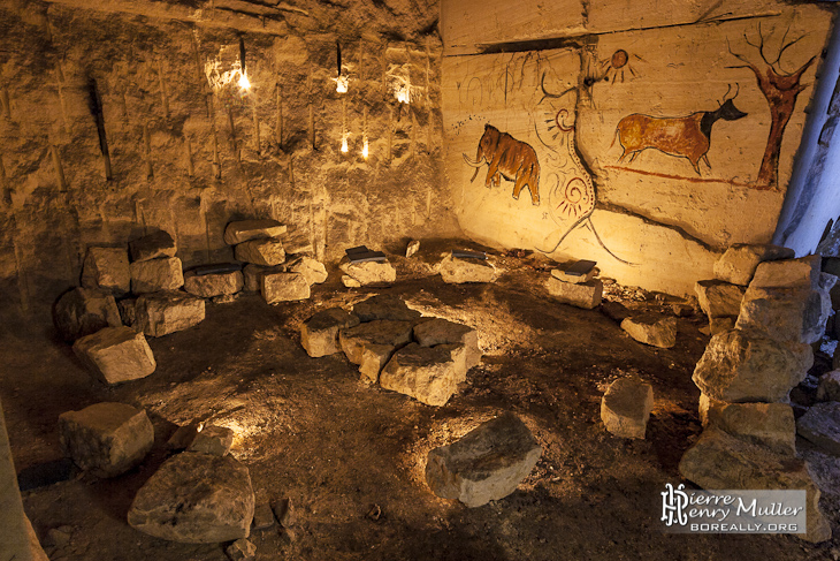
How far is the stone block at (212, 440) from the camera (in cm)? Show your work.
Edges: (194, 437), (232, 443)
Real size ≈ 23.4 cm
Size in the image = sqrt((232 - 194)^2 + (443 - 437)^2) = 38 px
Focal length ≈ 510 px
Depth = focal length * real size / size in the image = 510 * 23.4 / 38 = 314.1 cm
